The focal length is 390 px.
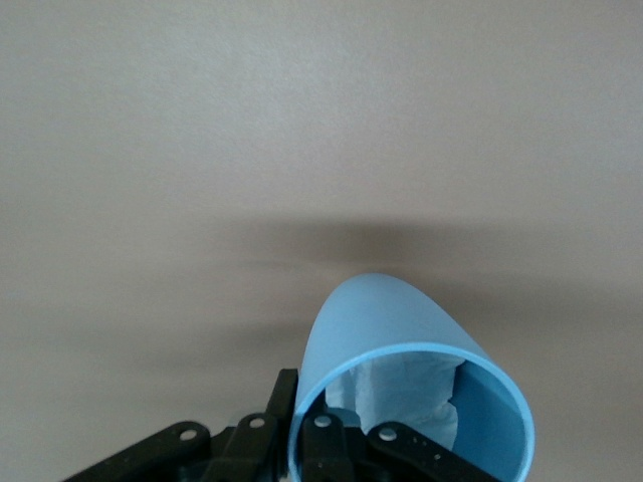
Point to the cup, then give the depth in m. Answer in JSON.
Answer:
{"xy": [402, 346], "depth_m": 0.121}

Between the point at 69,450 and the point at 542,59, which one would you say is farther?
the point at 69,450

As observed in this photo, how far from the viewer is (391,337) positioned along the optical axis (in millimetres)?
125

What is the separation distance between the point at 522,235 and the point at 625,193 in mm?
74

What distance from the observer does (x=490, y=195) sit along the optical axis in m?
0.26

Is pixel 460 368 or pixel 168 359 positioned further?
pixel 168 359

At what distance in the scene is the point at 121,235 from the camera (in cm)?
26.6

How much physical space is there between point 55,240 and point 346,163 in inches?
8.13

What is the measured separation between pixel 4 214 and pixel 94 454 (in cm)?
19.6

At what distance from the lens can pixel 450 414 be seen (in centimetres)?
17.4

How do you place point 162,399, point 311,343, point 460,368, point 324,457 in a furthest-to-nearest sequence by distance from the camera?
point 162,399
point 460,368
point 311,343
point 324,457

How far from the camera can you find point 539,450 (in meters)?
0.31

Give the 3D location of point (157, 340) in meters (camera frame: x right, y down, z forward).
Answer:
(-0.123, 0.070, 0.285)

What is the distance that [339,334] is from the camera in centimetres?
14.4

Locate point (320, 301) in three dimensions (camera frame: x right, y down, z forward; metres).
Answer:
(-0.003, 0.040, 0.279)

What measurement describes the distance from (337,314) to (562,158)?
0.20 meters

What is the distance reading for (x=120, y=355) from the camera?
0.29 meters

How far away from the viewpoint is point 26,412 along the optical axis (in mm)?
298
